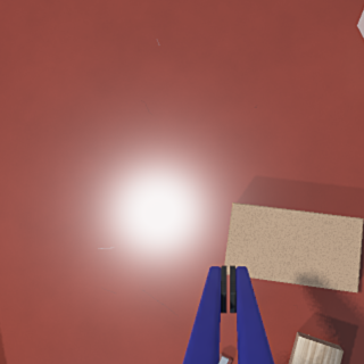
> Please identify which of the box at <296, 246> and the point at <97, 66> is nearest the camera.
box at <296, 246>
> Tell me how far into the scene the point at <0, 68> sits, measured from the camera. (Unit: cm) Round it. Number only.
38
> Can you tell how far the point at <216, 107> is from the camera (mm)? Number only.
348
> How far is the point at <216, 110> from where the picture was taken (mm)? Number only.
348
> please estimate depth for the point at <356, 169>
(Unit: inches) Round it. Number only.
13
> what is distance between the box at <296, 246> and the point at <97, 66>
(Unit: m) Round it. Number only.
0.21
